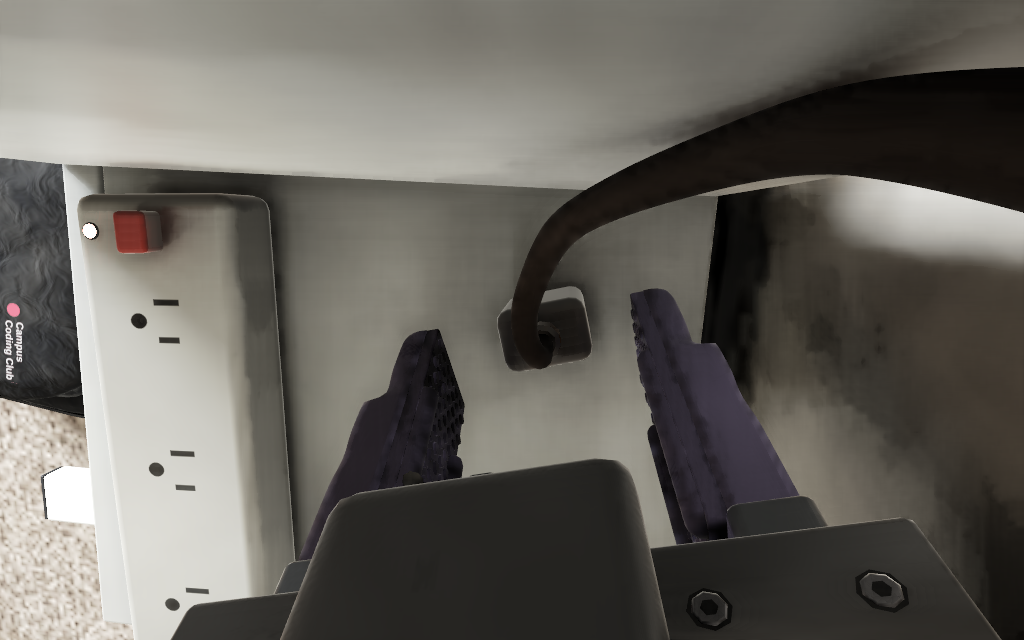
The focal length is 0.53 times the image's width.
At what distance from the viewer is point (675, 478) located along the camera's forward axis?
93mm

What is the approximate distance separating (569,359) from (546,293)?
0.028m

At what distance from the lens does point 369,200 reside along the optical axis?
0.191 meters

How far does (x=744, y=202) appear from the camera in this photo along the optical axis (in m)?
0.218

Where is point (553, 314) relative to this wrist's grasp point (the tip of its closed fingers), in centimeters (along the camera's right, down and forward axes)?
(0.3, -1.1, -0.1)

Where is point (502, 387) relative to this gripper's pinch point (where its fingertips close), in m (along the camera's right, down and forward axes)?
(-0.012, 0.015, 0.040)

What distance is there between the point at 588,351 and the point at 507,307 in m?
0.027

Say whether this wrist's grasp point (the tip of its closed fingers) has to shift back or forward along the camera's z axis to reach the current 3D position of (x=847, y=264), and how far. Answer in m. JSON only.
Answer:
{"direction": "back", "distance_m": 0.024}

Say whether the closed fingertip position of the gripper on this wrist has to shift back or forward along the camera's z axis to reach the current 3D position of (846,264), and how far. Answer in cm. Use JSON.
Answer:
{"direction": "back", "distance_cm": 2.3}

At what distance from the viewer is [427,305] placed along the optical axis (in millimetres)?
195

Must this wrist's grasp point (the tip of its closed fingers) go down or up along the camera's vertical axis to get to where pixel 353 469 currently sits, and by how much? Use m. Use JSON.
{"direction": "down", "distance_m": 0.020}

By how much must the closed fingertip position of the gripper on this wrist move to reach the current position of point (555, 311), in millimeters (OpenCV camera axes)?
(4, -12, -1)

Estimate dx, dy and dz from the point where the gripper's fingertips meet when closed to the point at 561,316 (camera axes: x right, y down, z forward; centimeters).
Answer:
(0.5, -1.0, -0.1)

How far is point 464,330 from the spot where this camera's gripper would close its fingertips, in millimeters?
46

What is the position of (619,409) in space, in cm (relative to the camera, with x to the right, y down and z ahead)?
(3.7, 3.1, 19.5)

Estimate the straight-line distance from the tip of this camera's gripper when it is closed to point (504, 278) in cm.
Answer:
4.2

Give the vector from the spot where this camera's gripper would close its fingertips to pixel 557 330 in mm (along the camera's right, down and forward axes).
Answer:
(4, -6, -4)

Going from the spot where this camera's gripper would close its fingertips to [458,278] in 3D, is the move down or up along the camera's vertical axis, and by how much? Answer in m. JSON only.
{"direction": "up", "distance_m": 0.023}

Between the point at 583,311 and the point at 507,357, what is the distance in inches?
1.00

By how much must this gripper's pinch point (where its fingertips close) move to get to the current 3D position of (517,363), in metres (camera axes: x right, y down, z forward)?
(-0.007, 0.003, 0.003)
